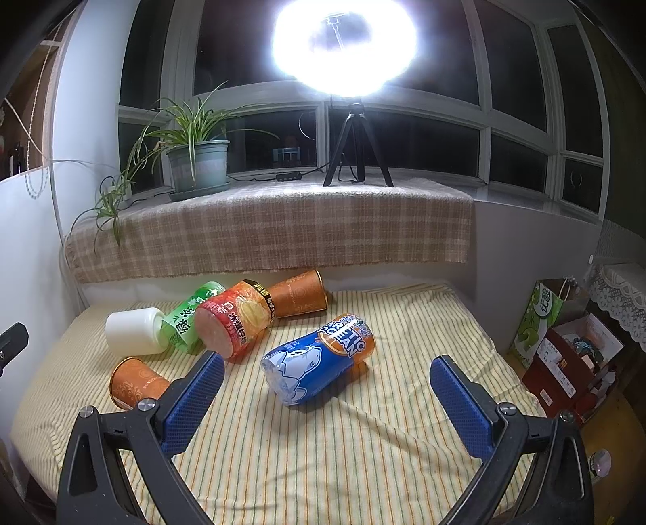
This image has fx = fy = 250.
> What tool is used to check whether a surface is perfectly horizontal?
A spirit level
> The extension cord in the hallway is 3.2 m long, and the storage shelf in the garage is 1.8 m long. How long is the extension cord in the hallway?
3.2 m
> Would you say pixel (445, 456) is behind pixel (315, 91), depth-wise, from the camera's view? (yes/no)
no
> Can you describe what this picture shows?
Several cups and cylindrical containers lie on a striped cloth between gripper jaws with blue pads, with a potted plant and a bright lamp on a tripod by a dark window behind them.
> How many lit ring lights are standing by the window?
One
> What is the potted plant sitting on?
The cloth-covered windowsill
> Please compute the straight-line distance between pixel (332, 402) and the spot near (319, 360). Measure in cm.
approximately 5.6 cm
